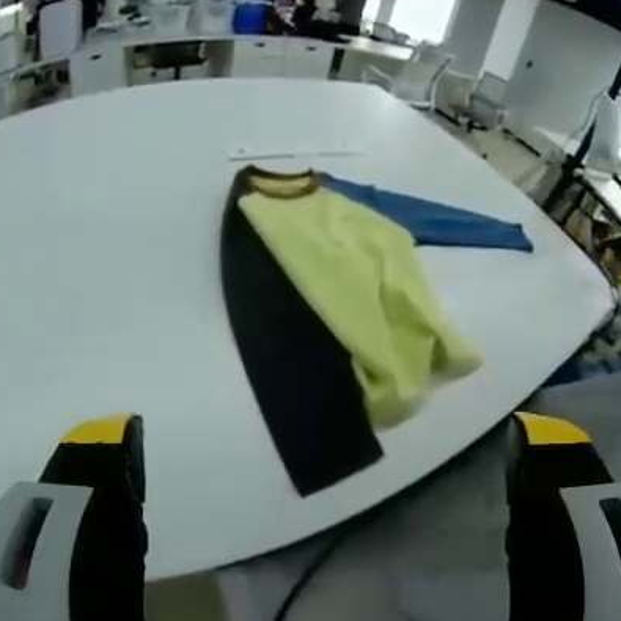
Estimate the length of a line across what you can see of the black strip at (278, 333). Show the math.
Real size ≈ 8.9 cm
Edge pixels: (239, 350), (317, 317)
Size in the image = √((317 − 239)² + (350 − 317)²) = 85 px
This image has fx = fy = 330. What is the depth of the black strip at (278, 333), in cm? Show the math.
Depth = focal length × real size / size in the image = 330 × 8.9 / 85 = 34.6 cm
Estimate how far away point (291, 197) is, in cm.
51.3
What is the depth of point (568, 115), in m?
3.318
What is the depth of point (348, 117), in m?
0.853
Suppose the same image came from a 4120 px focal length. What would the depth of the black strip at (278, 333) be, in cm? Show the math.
Depth = focal length × real size / size in the image = 4120 × 8.9 / 85 = 431.4 cm
